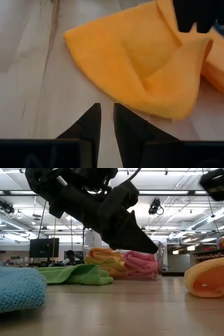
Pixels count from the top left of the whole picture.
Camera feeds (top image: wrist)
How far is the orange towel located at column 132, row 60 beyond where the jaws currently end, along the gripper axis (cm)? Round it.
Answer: 12cm in the pointing direction.
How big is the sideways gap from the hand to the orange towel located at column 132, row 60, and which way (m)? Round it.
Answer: Approximately 0.04m to the right.
